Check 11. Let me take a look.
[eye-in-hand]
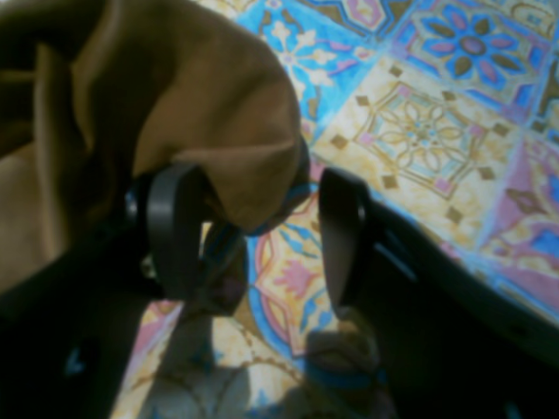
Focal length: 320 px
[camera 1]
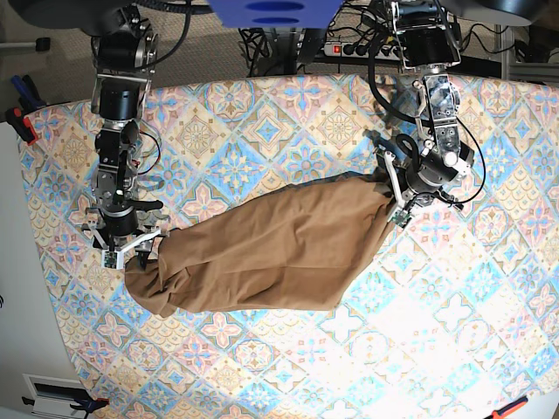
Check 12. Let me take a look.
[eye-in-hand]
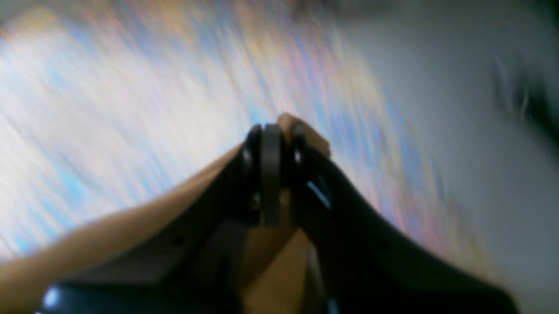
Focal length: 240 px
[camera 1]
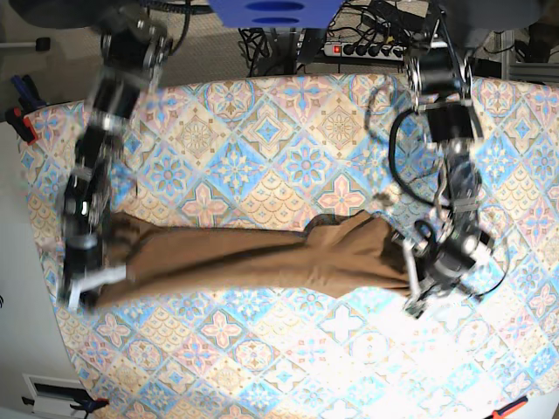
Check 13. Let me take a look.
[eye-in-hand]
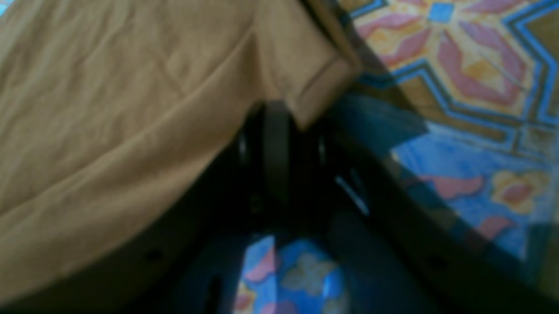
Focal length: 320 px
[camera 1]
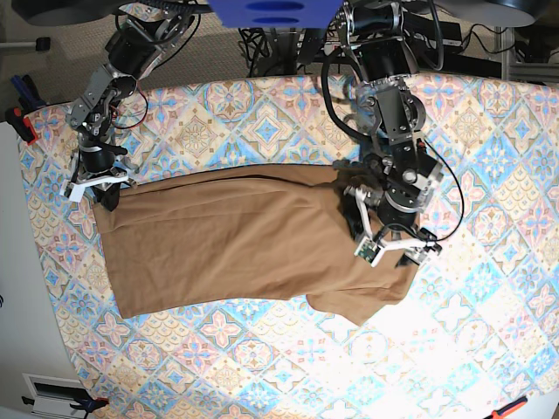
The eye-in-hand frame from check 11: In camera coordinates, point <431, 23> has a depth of 22.1 cm.
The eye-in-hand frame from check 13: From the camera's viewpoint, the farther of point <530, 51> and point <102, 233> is point <102, 233>.
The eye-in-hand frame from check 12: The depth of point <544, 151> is 31.0 cm.
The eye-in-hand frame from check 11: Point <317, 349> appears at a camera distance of 12.9 cm.
